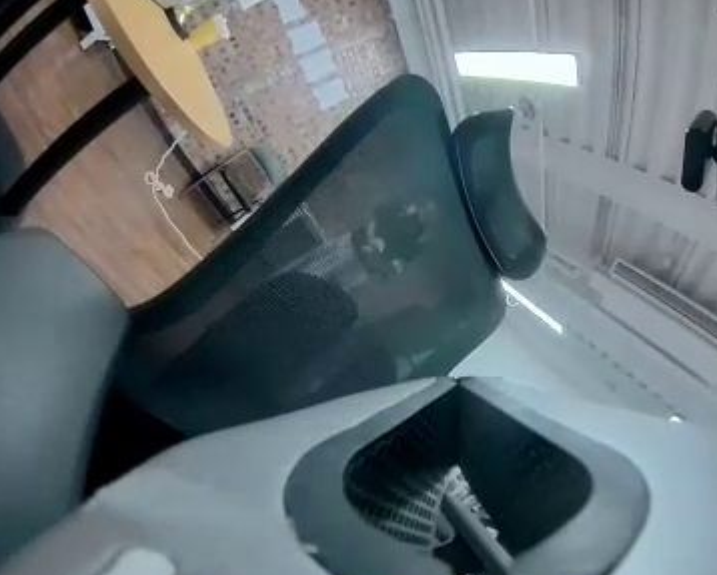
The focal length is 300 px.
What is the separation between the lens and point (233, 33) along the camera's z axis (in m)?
1.772

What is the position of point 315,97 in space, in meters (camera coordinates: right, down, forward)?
(-0.425, -1.515, 2.210)

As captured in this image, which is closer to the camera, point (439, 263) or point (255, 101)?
point (439, 263)

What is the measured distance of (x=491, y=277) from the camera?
0.522 metres

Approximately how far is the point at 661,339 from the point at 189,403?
2947 millimetres

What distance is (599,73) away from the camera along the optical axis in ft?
3.893

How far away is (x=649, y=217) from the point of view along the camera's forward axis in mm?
1386

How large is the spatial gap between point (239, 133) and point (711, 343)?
3.890m

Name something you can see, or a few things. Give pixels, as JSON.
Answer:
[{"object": "mesh backrest", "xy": [321, 243]}]

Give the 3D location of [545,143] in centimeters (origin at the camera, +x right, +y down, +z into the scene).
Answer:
(152.3, -117.4, 198.1)

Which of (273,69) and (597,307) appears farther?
(597,307)

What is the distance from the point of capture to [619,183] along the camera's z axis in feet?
4.841

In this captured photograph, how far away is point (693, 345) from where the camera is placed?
4.616ft

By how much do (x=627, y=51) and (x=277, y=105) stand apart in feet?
8.272

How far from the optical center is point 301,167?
302 mm

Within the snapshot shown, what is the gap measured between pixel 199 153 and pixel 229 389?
7.737 ft

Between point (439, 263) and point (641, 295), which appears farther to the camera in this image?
point (641, 295)

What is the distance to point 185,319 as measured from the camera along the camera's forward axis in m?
0.298
